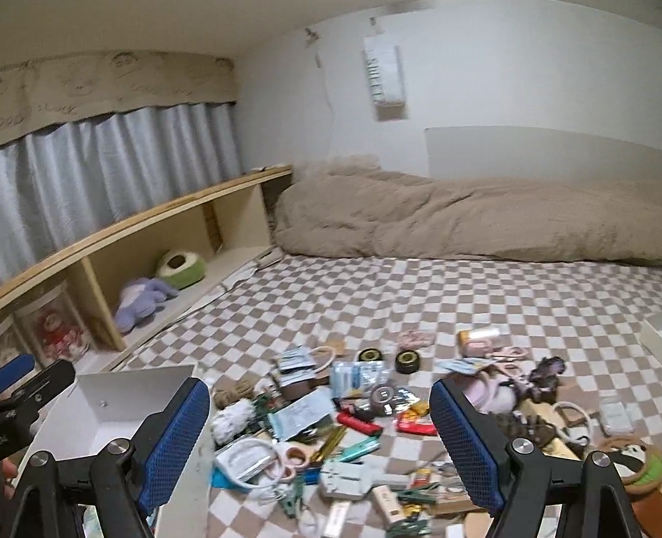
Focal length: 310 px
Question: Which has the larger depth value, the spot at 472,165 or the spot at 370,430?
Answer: the spot at 472,165

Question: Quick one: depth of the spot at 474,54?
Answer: 89.0 cm

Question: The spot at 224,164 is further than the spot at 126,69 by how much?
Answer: 55.9 cm

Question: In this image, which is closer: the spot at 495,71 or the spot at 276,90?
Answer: the spot at 495,71

